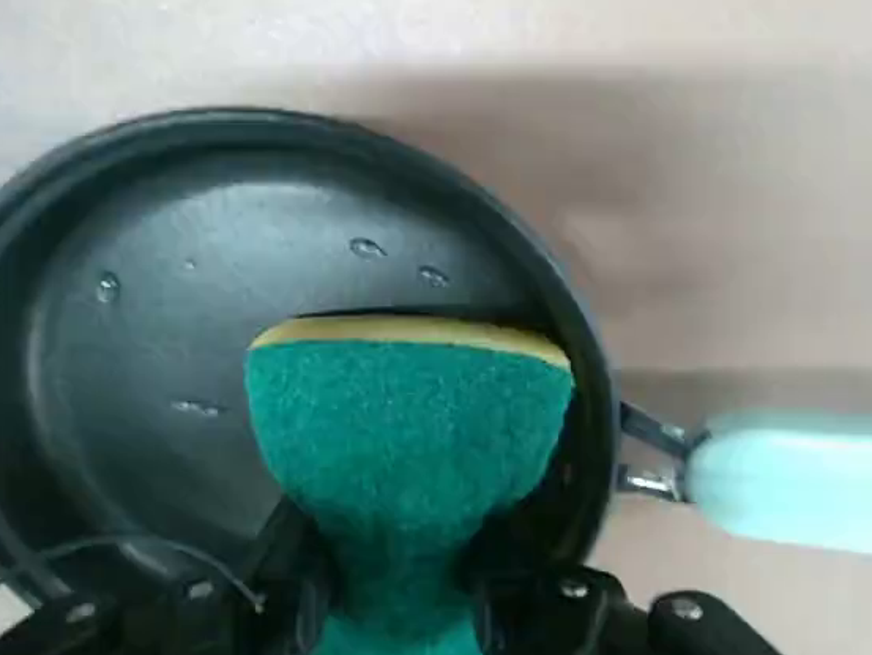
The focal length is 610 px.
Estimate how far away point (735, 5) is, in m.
0.130
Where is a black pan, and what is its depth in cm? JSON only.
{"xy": [109, 289], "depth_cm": 15.4}
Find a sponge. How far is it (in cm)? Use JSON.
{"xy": [404, 430], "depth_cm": 12.2}
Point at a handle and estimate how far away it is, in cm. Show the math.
Position in the image: (857, 485)
Opposite edges: (812, 545), (827, 415)
Apparent span = √((827 - 812)² + (545 - 415)²) = 131 px
Physical span ≈ 2.9 cm
Distance = focal length × physical span / apparent span = 610 × 2.9 / 131 = 13.5 cm
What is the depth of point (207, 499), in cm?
17.8
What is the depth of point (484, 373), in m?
0.121
